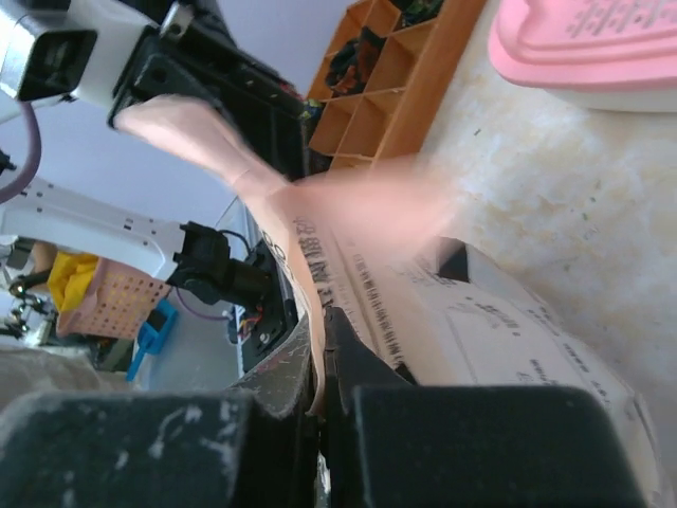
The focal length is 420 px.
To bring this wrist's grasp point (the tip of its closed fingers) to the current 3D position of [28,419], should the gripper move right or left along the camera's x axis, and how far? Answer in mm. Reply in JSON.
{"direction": "left", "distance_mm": 21}

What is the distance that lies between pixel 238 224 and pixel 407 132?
0.45 metres

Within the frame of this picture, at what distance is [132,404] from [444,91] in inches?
19.61

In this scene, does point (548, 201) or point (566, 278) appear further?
point (548, 201)

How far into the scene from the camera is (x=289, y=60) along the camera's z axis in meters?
0.70

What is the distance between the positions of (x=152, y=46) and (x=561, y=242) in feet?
0.97

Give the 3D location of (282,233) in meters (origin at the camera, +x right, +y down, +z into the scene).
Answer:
(-0.019, -0.008, 0.145)

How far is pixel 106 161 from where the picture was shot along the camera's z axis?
2.457ft

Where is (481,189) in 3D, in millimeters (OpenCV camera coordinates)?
(133, -62, 382)

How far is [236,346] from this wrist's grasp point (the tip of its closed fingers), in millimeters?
522

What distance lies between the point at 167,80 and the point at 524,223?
0.909ft

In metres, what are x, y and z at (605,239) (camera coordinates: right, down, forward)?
(0.184, -0.012, 0.283)

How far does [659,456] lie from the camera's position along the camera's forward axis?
0.688 ft

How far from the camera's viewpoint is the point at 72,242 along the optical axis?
1.536ft

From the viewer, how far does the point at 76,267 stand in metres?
0.86

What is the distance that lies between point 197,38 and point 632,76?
0.24 m

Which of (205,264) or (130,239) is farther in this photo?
(205,264)

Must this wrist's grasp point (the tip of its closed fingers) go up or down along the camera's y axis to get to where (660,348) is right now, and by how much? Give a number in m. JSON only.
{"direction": "down", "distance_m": 0.033}

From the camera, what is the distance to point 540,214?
32.8 cm

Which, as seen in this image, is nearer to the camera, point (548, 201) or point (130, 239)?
point (548, 201)

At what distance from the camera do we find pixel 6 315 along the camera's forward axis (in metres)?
2.48

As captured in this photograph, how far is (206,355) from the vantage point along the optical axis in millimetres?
701

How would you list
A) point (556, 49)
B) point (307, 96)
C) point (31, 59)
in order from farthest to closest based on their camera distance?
point (307, 96), point (556, 49), point (31, 59)

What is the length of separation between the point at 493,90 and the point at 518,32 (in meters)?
0.15

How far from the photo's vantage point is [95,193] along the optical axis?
78.4 cm

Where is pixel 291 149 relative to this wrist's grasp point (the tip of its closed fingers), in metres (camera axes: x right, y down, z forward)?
(-0.026, -0.089, 0.115)

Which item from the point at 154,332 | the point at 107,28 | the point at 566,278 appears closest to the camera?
the point at 107,28
